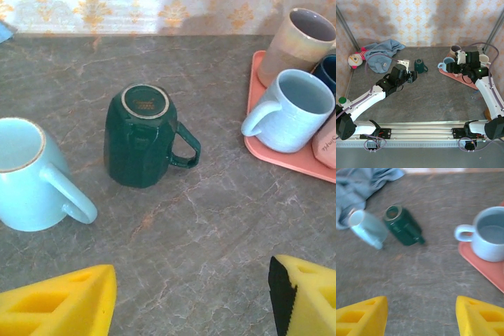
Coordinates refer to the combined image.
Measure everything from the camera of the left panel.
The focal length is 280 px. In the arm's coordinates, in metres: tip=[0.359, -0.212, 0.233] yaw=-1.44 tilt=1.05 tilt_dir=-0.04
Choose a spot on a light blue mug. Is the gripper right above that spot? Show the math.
Light blue mug: pixel (11, 175)
Going straight down, the gripper lands at: (132, 319)
Gap right in the picture ~ -0.114 m
Gap up in the picture ~ 0.090 m
Picture right, in the arm's axes = (cos(yaw), sin(yaw)) = (cos(-1.44), sin(-1.44)) = (0.130, -0.991)
Picture up, in the arm's axes = (-sin(yaw), cos(yaw)) = (0.991, 0.130)
Move = gap right * picture right + gap up * picture up = -0.114 * (0.130, -0.991) + 0.090 * (0.991, 0.130) = (0.074, 0.125) m
New position = tip + move = (0.359, -0.212) + (0.074, 0.125) = (0.433, -0.087) m
Distance to move = sqrt(0.074**2 + 0.125**2) = 0.145 m
Lined up (within 0.02 m)? 0.145 >= 0.02, so no
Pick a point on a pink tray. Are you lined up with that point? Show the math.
Pink tray: pixel (333, 168)
Going straight down, the gripper lands at: (132, 319)
Gap right in the picture ~ 0.288 m
Gap up in the picture ~ 0.216 m
Picture right, in the arm's axes = (cos(yaw), sin(yaw)) = (cos(-1.44), sin(-1.44)) = (0.130, -0.991)
Picture up, in the arm's axes = (-sin(yaw), cos(yaw)) = (0.991, 0.130)
Move = gap right * picture right + gap up * picture up = 0.288 * (0.130, -0.991) + 0.216 * (0.991, 0.130) = (0.251, -0.257) m
New position = tip + move = (0.359, -0.212) + (0.251, -0.257) = (0.610, -0.469) m
Distance to move = sqrt(0.251**2 + (-0.257)**2) = 0.359 m
Lined up (within 0.02 m)? 0.359 >= 0.02, so no
